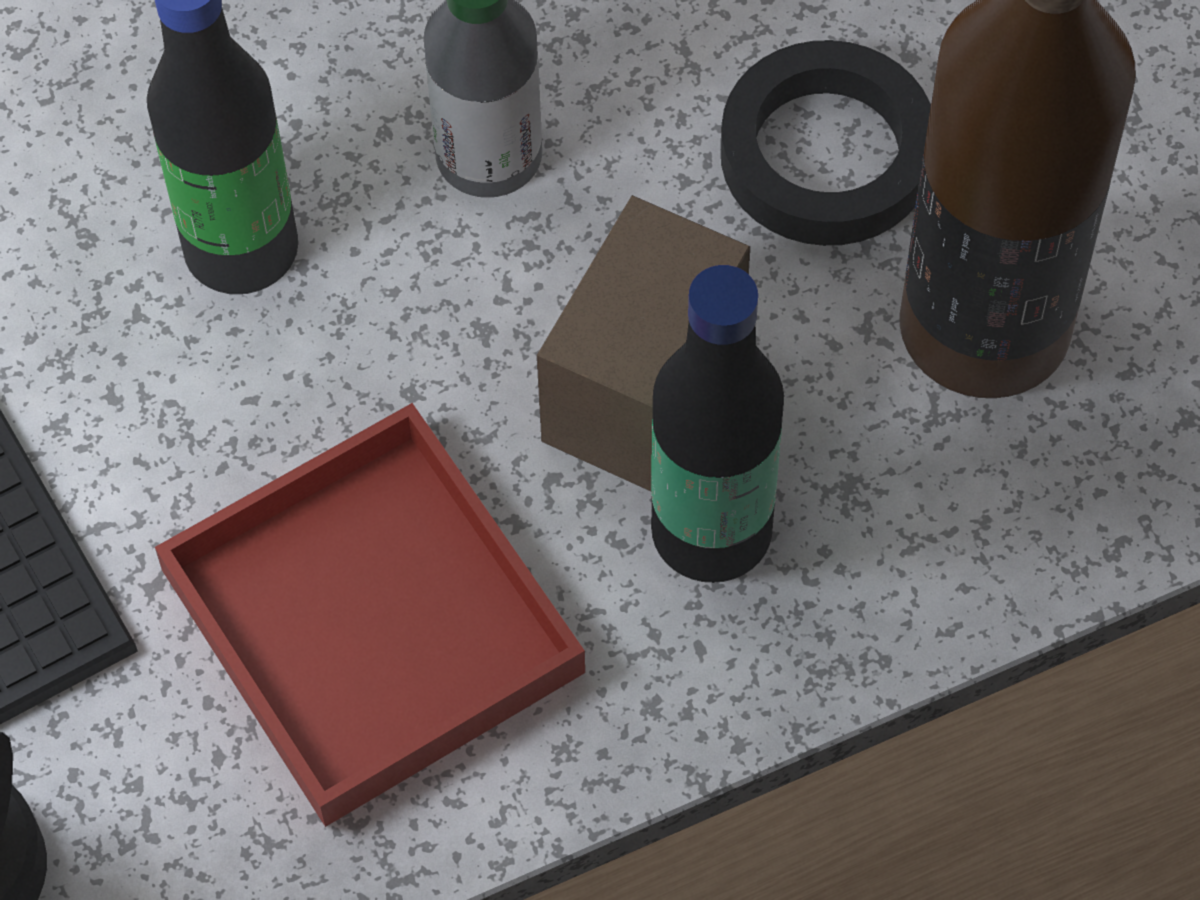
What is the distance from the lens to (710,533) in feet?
4.99

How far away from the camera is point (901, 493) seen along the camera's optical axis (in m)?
1.59

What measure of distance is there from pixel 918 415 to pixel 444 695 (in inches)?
11.02

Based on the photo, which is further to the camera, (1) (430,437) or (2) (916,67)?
(2) (916,67)

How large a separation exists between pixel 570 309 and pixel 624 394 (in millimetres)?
53

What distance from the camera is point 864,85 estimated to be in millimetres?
1681

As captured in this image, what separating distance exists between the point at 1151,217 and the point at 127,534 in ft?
1.80

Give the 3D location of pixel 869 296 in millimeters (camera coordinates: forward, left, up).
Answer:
(1642, -138, 79)

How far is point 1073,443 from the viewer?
1.60 meters

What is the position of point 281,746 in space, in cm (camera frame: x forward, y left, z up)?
(150.4, 14.9, -13.9)

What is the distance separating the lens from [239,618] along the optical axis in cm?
155.9

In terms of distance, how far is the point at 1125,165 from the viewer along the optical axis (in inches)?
65.98

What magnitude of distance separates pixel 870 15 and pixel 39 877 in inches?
25.06

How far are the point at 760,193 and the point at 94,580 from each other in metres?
0.39

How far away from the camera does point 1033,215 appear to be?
1.46 m

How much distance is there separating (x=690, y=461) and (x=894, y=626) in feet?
0.54

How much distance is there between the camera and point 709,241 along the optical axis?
61.05 inches

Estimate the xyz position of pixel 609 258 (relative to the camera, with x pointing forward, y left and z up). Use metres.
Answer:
(1.547, -0.005, 0.092)

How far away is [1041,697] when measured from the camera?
2530mm
